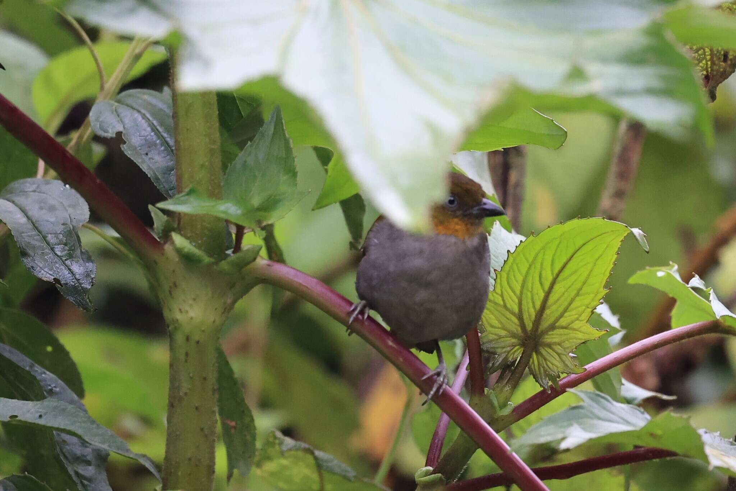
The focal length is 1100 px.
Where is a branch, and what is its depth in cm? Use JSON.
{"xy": [608, 364], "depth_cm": 47.1}
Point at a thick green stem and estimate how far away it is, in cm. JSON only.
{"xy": [198, 166], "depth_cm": 45.9}
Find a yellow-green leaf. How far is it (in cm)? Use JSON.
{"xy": [550, 294], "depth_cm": 47.4}
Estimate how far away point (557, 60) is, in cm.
34.5
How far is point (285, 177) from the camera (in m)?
0.436
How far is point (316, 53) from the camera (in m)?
0.344
